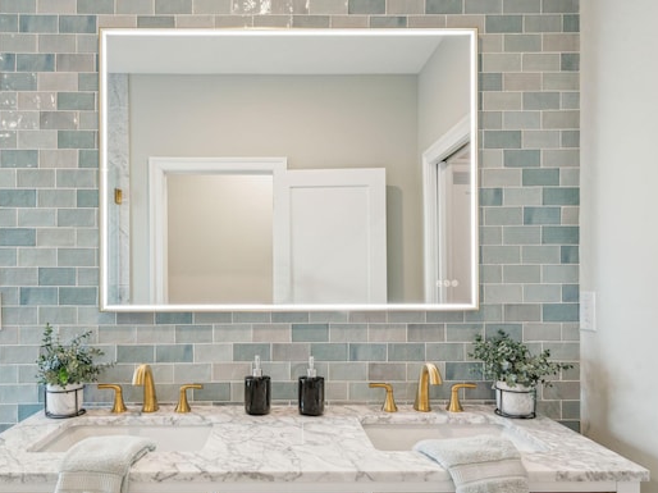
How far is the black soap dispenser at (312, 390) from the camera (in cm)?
158.0
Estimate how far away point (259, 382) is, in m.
1.593
